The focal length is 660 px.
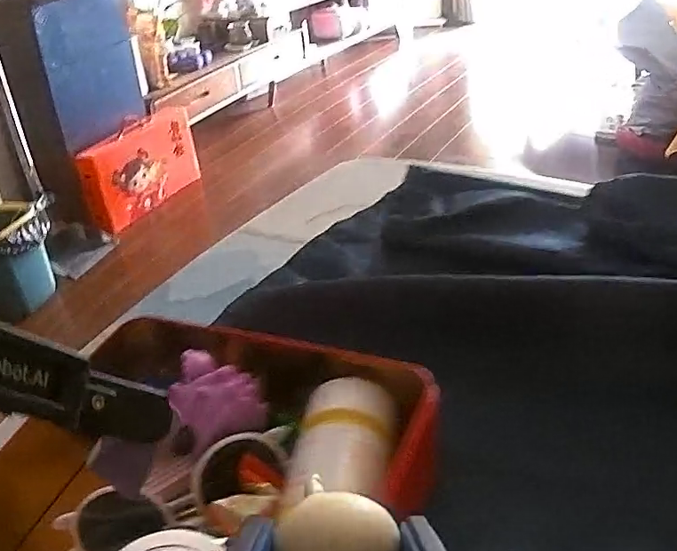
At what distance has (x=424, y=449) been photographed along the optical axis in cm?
28.9

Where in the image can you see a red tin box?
(405, 446)

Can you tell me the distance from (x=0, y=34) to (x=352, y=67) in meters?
2.305

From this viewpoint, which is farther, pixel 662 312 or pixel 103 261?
pixel 103 261

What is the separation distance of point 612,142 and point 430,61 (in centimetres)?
161.4

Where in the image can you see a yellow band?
(347, 419)

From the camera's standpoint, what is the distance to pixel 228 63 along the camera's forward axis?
2815 millimetres

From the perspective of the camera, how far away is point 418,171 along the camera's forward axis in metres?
0.604

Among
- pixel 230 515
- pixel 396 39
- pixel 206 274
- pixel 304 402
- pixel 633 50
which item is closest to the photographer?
pixel 230 515

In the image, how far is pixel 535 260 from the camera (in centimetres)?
47.5

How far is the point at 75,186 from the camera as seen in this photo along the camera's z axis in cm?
214.3

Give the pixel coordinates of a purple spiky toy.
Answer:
[214, 397]

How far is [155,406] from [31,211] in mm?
1878

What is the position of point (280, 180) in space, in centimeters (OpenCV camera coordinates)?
(-22.4, -36.9, 255.1)

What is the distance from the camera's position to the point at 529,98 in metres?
3.232

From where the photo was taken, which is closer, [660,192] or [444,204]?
[660,192]

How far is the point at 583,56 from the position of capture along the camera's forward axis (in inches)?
128.59

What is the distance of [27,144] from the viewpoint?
2095 mm

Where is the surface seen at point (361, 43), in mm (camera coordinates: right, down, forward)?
(148, -1565, 4257)
